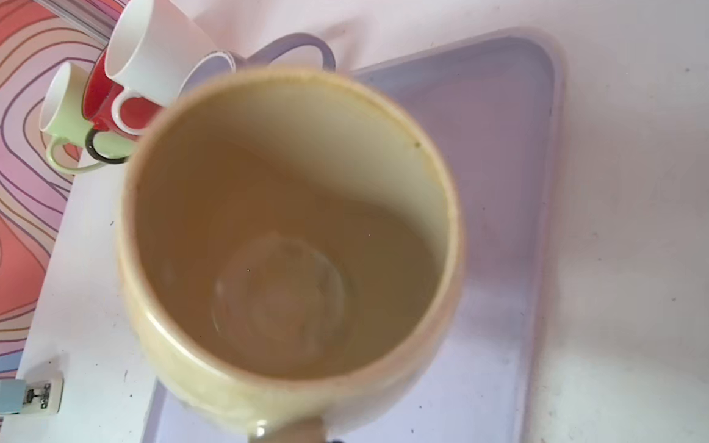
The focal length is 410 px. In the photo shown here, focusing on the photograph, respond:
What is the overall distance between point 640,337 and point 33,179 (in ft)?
2.562

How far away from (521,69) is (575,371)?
141mm

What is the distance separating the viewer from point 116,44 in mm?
359

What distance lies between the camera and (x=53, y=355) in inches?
18.63

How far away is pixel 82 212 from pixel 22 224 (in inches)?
6.04

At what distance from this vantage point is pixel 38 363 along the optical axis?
1.615 feet

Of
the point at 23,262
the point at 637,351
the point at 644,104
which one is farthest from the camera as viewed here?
the point at 23,262

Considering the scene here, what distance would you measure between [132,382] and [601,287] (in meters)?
0.373

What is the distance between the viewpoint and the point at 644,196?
194 mm

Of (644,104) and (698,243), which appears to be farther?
(644,104)

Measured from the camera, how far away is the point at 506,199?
0.720 feet

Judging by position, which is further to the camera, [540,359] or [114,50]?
[114,50]

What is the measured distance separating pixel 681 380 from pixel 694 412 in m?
0.010

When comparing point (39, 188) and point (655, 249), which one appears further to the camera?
point (39, 188)

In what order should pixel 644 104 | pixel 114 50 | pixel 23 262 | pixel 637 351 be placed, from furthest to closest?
pixel 23 262 → pixel 114 50 → pixel 644 104 → pixel 637 351

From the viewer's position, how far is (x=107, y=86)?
42.8 cm

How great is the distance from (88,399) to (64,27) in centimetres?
60.2

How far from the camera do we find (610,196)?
0.200 meters

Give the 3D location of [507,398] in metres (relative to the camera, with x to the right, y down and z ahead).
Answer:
(0.065, 0.073, 0.193)

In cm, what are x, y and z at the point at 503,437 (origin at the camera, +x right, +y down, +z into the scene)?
(6.2, 8.8, 19.0)

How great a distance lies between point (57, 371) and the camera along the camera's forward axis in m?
0.456

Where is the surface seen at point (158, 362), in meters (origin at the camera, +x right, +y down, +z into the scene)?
(-0.045, 0.030, 0.086)

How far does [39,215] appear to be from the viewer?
2.012ft
